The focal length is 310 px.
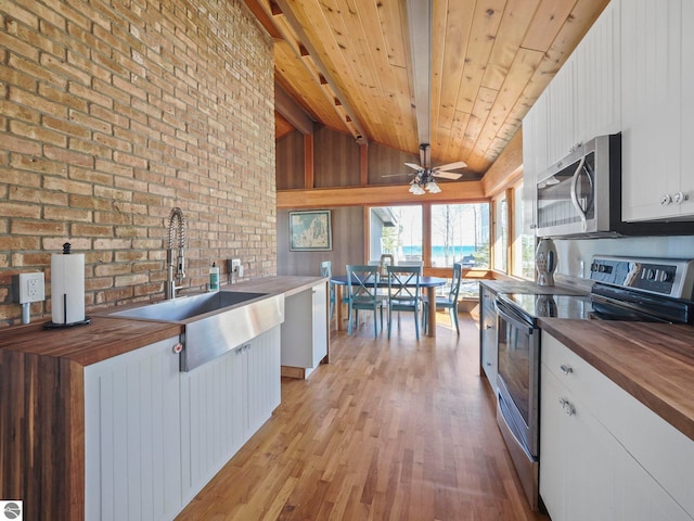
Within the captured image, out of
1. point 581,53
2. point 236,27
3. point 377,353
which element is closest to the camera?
point 581,53

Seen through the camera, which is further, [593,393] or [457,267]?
[457,267]

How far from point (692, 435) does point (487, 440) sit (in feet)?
5.16

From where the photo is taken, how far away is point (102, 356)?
910 mm

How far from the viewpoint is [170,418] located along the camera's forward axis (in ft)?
3.99

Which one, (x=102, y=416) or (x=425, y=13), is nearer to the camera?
(x=102, y=416)

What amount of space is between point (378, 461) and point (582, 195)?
1682 mm

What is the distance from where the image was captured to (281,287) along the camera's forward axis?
2350 mm

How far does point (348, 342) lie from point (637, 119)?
10.8 feet

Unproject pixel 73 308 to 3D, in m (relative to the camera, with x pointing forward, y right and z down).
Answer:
(1.15, -1.00, 0.18)

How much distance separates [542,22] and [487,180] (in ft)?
10.6

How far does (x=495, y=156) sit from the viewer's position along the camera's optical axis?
171 inches

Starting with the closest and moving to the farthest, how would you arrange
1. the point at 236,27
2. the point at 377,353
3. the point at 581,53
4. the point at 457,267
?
1. the point at 581,53
2. the point at 236,27
3. the point at 377,353
4. the point at 457,267

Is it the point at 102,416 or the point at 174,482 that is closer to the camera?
the point at 102,416

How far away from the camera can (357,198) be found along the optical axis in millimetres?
5789

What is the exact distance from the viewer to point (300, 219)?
620cm

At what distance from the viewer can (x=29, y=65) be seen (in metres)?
1.20

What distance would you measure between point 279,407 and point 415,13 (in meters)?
2.73

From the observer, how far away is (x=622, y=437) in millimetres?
787

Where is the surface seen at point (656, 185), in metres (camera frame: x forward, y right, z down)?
(1.06, 1.04, -0.25)

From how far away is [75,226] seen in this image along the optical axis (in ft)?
4.53

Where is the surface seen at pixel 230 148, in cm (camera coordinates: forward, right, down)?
(254, -94, -91)

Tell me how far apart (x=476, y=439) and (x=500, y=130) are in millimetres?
3099
